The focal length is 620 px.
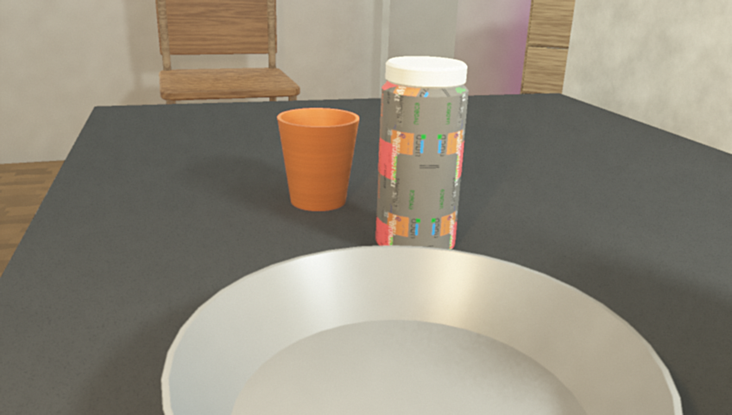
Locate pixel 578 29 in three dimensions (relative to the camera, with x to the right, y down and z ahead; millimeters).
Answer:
(393, -328, 1146)

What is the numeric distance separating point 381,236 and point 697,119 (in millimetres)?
625

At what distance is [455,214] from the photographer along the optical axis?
498 mm

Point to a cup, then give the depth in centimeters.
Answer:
[318, 156], 56.4 centimeters

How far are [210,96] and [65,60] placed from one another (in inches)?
40.99

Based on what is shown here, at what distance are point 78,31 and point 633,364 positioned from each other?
107.13 inches

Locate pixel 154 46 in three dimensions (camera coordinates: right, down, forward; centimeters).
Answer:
(-91.0, -69.1, 266.3)

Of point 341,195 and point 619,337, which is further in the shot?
point 341,195

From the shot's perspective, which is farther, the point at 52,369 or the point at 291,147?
the point at 291,147

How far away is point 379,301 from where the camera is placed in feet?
1.34

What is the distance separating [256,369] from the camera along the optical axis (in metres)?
0.35

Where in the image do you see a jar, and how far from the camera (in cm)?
(420, 151), 46.0 cm

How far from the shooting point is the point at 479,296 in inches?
15.75

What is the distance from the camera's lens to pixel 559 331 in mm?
364

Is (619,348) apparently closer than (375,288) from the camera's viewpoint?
Yes

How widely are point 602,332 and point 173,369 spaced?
226 mm

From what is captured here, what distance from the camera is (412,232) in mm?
485

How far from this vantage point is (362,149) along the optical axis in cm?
79.4

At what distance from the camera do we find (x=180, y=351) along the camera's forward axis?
30.3 centimetres
